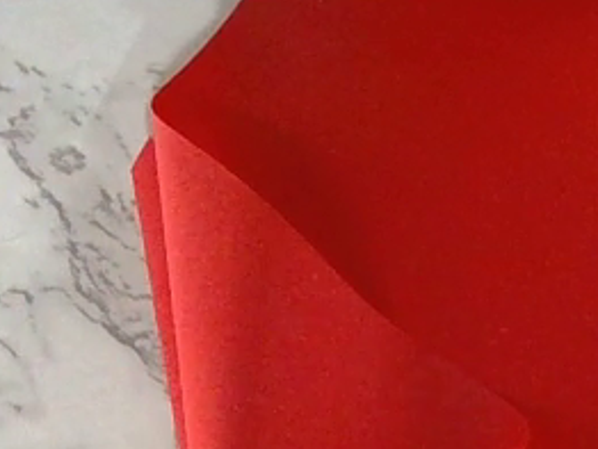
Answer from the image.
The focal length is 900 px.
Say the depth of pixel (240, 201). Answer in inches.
4.5
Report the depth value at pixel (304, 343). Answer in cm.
10.6
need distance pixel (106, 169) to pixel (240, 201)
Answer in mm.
24
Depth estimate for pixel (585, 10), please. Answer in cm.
10.6
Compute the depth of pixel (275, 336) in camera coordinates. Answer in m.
0.107
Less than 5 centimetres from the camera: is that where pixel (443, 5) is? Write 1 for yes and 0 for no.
0
